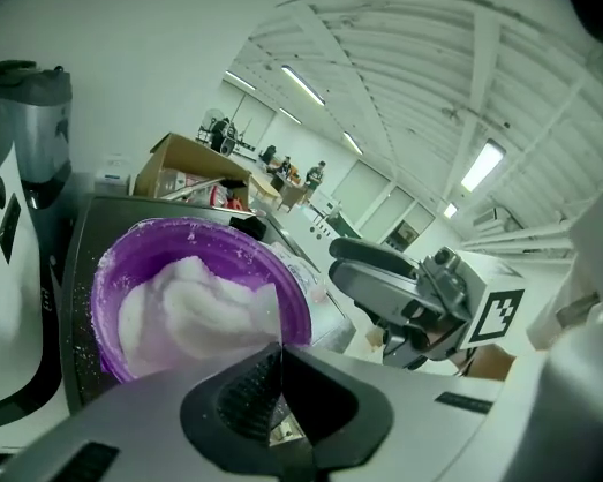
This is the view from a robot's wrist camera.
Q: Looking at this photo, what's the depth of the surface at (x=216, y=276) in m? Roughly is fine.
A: 0.2 m
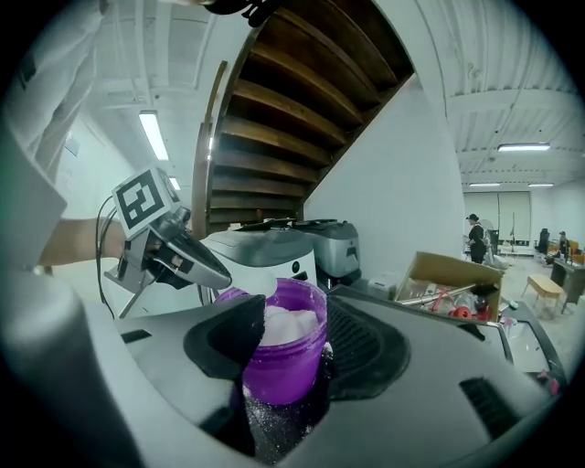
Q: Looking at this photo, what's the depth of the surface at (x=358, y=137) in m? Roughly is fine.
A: 1.2 m
